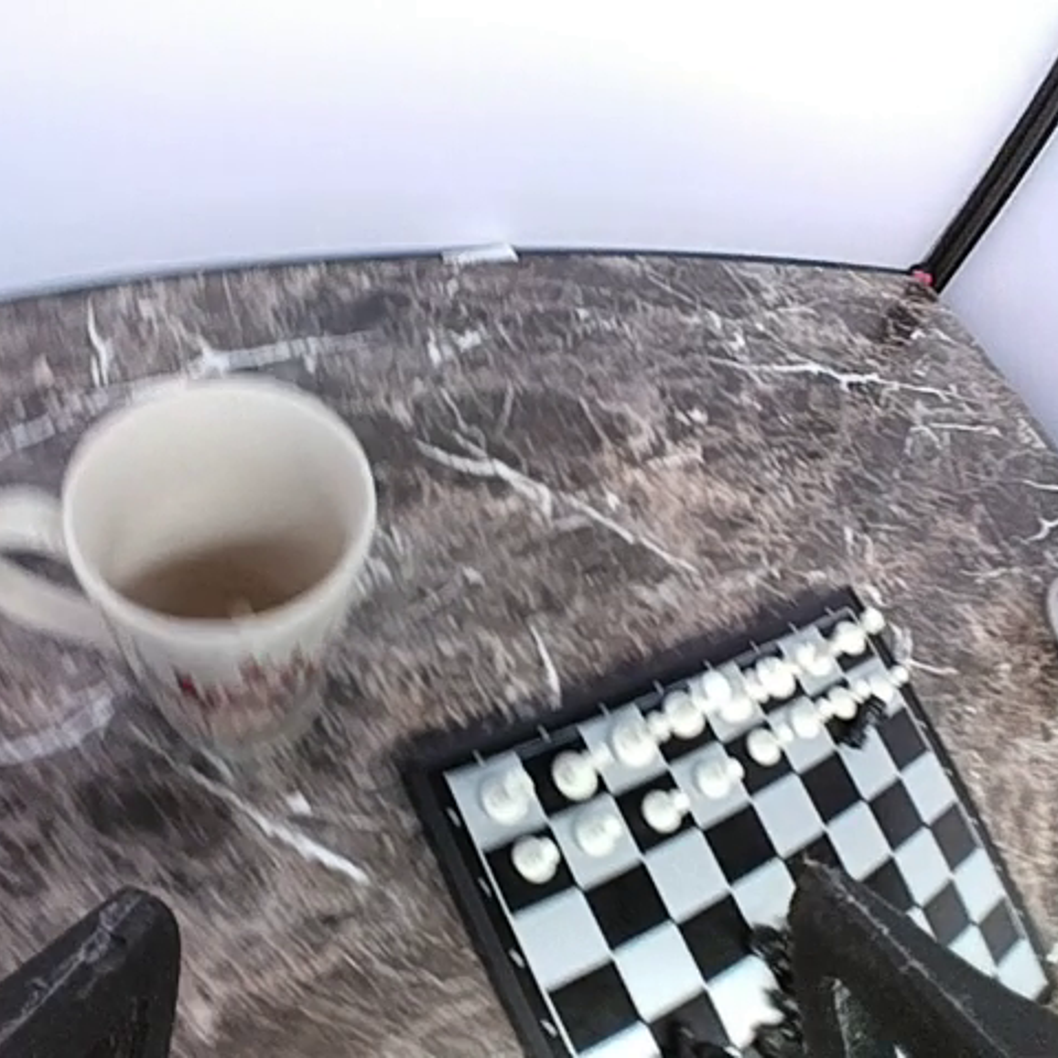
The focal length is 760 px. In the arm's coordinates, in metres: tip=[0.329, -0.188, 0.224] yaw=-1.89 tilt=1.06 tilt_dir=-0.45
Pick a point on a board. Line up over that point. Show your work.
Board: pixel (622, 948)
Going straight down, the gripper lands at: (365, 982)
Error right in the image ≈ 0.102 m
Error up in the image ≈ 0.013 m
Image right, in the arm's axes = (cos(yaw), sin(yaw)) = (cos(-1.89), sin(-1.89)) = (-0.314, -0.949)
Image up, in the arm's axes = (-sin(yaw), cos(yaw)) = (0.949, -0.314)
Move = error right · image right + error up · image up = 0.102 · (-0.314, -0.949) + 0.013 · (0.949, -0.314) = (-0.020, -0.101) m
Goal = tip + move = (0.329, -0.188) + (-0.020, -0.101) = (0.309, -0.289) m
Distance to move = √((-0.020)² + (-0.101)²) = 0.103 m
Lined up before the move (within 0.02 m)? 0.103 ≥ 0.02, so no
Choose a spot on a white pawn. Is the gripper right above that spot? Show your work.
White pawn: pixel (534, 854)
Going straight down, the gripper lands at: (365, 982)
Error right in the image ≈ 0.065 m
Error up in the image ≈ 0.053 m
Image right, in the arm's axes = (cos(yaw), sin(yaw)) = (cos(-1.89), sin(-1.89)) = (-0.314, -0.949)
Image up, in the arm's axes = (-sin(yaw), cos(yaw)) = (0.949, -0.314)
Move = error right · image right + error up · image up = 0.065 · (-0.314, -0.949) + 0.053 · (0.949, -0.314) = (0.030, -0.078) m
Goal = tip + move = (0.329, -0.188) + (0.030, -0.078) = (0.359, -0.266) m
Distance to move = √(0.030² + (-0.078)²) = 0.084 m
Lined up (within 0.02 m)? 0.084 ≥ 0.02, so no
